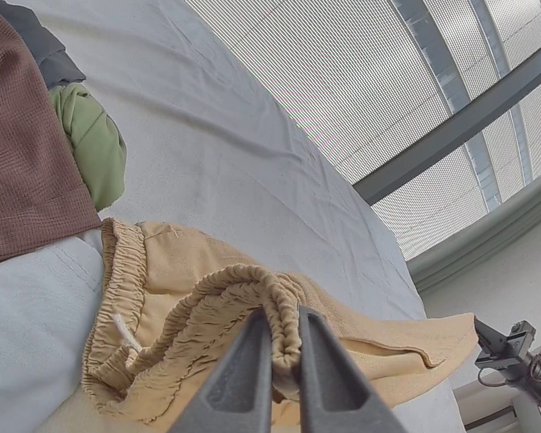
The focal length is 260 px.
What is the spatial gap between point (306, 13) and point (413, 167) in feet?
3.153

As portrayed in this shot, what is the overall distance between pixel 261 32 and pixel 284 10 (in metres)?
0.136

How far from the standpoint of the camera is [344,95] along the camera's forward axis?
1.141 metres

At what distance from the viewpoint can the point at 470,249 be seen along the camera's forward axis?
1.623 m

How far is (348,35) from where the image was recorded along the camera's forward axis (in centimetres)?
94.8

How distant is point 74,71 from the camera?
20.0 centimetres

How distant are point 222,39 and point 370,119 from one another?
2.674ft

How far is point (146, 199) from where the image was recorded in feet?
0.927

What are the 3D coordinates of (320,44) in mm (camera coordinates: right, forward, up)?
(214, 978, 733)

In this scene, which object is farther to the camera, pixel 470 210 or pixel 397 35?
pixel 470 210

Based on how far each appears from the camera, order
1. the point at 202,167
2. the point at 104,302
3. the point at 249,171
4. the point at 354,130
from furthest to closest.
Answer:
1. the point at 354,130
2. the point at 249,171
3. the point at 202,167
4. the point at 104,302

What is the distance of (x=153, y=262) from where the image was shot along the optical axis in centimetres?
20.2

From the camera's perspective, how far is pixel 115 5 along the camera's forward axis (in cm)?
38.0

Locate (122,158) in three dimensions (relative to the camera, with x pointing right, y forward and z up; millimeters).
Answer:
(-138, 223, 50)

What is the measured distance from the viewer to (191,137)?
1.325ft

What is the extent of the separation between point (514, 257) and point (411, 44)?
5.666 ft

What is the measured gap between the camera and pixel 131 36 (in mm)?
383

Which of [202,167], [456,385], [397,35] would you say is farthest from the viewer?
[456,385]

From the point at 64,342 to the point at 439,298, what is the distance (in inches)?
89.20

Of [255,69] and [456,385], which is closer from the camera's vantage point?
[255,69]

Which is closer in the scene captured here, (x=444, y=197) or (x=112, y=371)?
(x=112, y=371)

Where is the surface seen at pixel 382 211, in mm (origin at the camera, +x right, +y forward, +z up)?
(682, 1537, 19)

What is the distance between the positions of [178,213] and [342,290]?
15.62 inches
